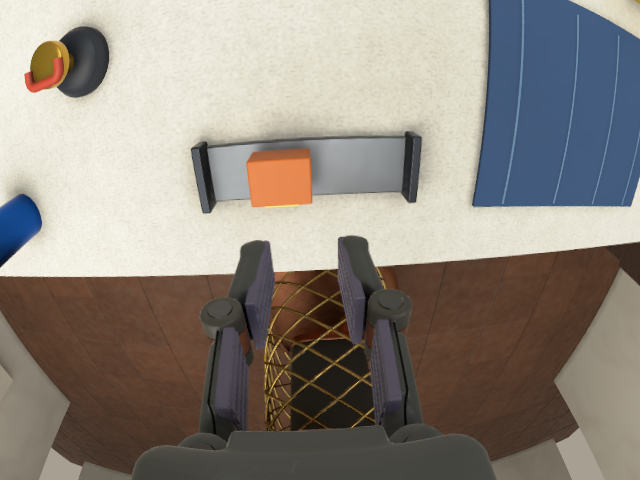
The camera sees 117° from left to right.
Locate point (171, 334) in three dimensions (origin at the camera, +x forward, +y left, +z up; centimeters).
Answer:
(143.0, 75.5, -48.1)

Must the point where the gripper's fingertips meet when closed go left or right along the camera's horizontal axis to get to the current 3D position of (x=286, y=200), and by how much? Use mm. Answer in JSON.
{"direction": "left", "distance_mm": 24}

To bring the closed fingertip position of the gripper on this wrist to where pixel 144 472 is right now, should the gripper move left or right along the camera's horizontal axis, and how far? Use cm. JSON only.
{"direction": "left", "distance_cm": 2.6}

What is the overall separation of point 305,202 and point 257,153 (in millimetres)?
65

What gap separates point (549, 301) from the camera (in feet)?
4.847

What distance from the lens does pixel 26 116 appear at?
0.248 metres

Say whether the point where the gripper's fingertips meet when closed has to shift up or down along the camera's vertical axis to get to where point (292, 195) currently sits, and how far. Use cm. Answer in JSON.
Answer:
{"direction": "up", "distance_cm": 5.6}

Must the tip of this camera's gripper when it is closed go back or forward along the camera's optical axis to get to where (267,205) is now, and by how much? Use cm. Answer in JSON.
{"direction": "forward", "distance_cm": 14.6}

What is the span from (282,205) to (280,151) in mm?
51

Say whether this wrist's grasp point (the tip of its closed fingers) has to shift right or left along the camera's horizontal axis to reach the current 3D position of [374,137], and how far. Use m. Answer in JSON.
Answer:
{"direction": "right", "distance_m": 0.060}

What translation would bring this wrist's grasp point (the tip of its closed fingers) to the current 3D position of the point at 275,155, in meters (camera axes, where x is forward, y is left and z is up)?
(0.137, 0.033, 0.092)

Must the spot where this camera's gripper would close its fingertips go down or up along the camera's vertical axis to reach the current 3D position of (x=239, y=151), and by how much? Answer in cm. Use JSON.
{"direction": "up", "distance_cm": 10.4}

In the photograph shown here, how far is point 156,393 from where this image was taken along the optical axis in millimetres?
1727

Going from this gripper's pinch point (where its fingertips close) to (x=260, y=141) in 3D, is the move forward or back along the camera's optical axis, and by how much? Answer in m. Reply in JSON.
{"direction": "forward", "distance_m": 0.157}

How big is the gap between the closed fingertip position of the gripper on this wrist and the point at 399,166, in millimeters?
215

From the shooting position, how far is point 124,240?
34.4 centimetres

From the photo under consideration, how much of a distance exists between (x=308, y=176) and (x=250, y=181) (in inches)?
2.01

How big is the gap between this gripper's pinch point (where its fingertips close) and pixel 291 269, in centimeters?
24.3

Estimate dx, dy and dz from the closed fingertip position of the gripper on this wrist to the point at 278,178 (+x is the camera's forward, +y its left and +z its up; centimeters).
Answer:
(13.3, 3.0, 7.0)

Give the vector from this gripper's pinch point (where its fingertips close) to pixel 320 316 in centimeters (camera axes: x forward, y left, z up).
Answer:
(98.8, -0.8, -26.2)
